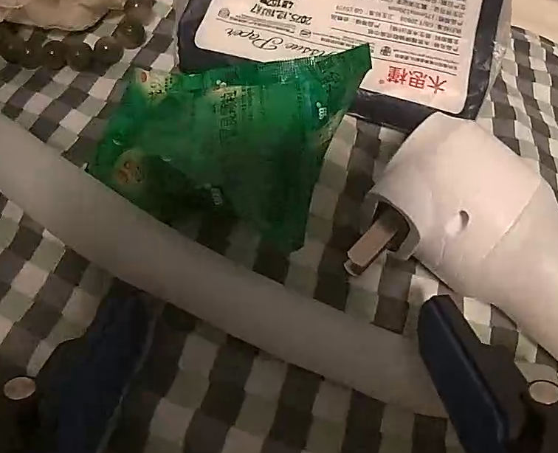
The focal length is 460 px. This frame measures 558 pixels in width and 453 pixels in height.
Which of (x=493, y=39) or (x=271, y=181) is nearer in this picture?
(x=271, y=181)

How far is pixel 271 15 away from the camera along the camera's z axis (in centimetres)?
15.7

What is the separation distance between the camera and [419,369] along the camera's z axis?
0.112 metres

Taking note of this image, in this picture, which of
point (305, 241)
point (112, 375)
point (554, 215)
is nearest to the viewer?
point (112, 375)

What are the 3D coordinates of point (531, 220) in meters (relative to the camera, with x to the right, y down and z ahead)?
(0.066, 0.000, 0.107)

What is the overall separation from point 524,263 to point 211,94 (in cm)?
10.3

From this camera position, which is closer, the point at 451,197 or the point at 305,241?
the point at 451,197

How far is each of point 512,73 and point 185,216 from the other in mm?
166

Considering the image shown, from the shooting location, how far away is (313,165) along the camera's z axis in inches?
4.94

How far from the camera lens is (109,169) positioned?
129 mm

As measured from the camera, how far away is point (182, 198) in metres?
0.127

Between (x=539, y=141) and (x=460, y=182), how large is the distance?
0.086 m

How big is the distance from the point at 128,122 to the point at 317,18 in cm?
8.0

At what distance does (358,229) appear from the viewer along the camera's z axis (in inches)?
5.48

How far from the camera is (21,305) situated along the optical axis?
0.371ft

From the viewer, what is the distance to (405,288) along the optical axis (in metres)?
0.130

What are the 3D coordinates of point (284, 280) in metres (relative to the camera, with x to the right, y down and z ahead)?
(0.002, 0.015, 0.127)

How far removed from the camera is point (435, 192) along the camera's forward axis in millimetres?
112

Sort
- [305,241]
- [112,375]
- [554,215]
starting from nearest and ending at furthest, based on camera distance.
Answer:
[112,375]
[554,215]
[305,241]

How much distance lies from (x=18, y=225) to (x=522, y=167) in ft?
0.495

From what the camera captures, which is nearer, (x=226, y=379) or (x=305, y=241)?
(x=226, y=379)

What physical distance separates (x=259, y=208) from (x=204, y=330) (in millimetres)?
36

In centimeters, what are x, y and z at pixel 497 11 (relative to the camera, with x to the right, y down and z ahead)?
(8.0, -7.6, 13.8)
